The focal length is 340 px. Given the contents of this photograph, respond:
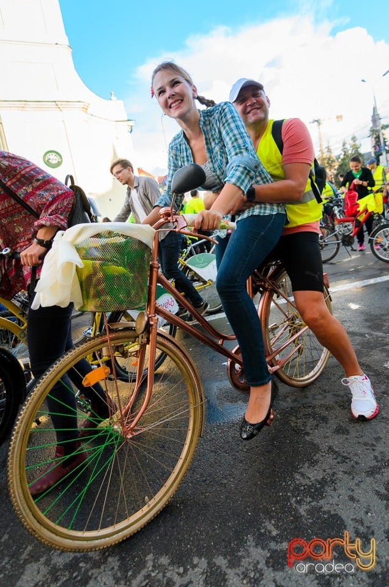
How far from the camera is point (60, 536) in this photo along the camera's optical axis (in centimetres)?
134

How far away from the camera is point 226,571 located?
127cm

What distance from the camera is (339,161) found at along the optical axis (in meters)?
47.2

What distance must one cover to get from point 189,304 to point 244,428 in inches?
28.6

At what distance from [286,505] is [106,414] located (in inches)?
44.5

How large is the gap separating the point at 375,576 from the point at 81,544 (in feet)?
3.57

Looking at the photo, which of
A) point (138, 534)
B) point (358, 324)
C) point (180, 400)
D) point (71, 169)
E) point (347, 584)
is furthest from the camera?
point (71, 169)

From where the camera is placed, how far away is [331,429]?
1956mm

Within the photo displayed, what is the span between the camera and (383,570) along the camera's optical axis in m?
1.18

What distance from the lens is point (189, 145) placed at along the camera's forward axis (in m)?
1.95

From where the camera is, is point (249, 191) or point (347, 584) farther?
point (249, 191)

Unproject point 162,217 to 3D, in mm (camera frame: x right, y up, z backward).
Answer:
(-140, 332, -1499)

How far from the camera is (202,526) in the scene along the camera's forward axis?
58.1 inches

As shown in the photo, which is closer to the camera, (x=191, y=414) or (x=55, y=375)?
(x=55, y=375)

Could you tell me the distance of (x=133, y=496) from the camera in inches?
67.1

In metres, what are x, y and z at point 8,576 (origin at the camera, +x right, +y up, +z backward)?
(-0.76, -1.15, -1.40)

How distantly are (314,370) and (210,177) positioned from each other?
1586 millimetres

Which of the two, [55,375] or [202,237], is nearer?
[55,375]

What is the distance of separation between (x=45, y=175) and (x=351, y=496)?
2.07 meters

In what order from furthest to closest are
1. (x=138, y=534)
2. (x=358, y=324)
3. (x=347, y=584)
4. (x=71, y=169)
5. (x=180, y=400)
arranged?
(x=71, y=169) → (x=358, y=324) → (x=180, y=400) → (x=138, y=534) → (x=347, y=584)

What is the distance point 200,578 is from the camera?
49.8 inches

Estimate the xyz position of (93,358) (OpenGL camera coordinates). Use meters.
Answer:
(-0.50, -0.32, -1.69)

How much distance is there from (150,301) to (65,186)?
2.62ft
